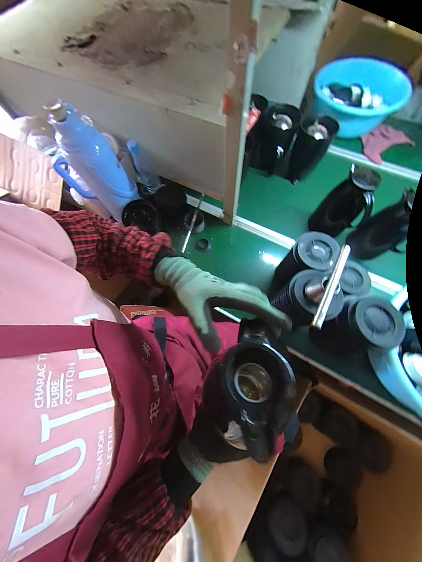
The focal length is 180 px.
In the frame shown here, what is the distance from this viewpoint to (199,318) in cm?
23.5

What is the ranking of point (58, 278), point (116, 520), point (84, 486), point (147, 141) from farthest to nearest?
point (147, 141), point (116, 520), point (58, 278), point (84, 486)

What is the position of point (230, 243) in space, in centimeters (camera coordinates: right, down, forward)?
(7.7, -14.9, 72.7)

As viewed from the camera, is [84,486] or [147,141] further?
[147,141]

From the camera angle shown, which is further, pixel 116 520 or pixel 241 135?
pixel 241 135

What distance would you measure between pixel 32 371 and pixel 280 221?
3.127 feet

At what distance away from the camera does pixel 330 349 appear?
0.544 m

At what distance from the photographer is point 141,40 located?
1.304 feet

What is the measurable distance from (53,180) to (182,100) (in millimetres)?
479

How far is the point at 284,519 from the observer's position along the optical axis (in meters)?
0.663

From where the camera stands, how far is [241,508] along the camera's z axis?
1.735 feet

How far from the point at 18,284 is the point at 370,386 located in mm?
782

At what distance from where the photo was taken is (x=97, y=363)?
20.5cm

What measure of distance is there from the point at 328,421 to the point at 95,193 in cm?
117.2

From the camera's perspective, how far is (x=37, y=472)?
0.454 ft

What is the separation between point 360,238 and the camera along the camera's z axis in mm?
605

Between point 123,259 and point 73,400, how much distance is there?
215mm

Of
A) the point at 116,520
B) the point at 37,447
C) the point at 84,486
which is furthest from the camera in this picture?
the point at 116,520

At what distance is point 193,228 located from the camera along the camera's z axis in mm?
707

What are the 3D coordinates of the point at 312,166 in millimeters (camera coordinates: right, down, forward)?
(362, -407, 654)

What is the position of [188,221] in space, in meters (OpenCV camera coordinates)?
(-0.087, -0.235, 0.719)

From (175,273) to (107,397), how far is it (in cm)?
17.4

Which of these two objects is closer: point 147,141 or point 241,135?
point 241,135
